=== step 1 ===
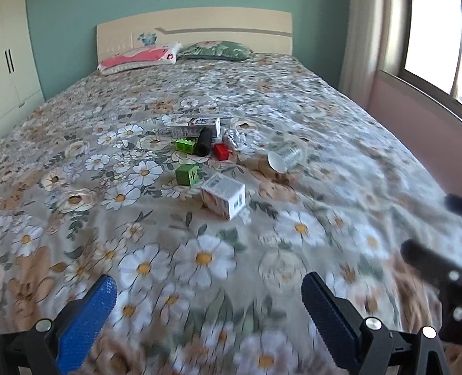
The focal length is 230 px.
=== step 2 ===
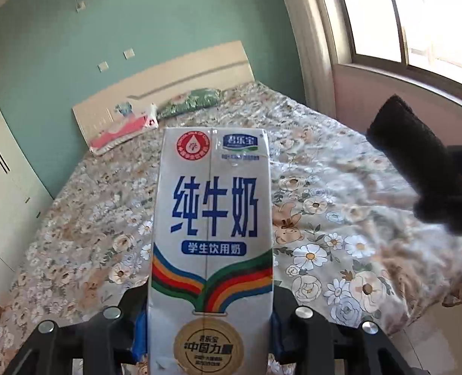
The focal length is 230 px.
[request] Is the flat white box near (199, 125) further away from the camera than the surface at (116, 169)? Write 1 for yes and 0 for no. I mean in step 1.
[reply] 1
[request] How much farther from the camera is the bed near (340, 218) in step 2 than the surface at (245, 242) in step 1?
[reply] 25.4 centimeters
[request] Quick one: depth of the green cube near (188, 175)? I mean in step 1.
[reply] about 41.0 centimeters
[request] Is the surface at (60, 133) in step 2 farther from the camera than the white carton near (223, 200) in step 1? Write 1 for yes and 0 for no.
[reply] 1
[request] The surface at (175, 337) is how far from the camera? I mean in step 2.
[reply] about 7.1 centimeters
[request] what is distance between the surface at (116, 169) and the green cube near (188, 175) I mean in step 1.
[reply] about 17.0 centimeters
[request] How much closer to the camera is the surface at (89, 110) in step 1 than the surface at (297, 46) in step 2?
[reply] 104.1 centimeters
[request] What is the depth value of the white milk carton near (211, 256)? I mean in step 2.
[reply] about 8.4 centimeters
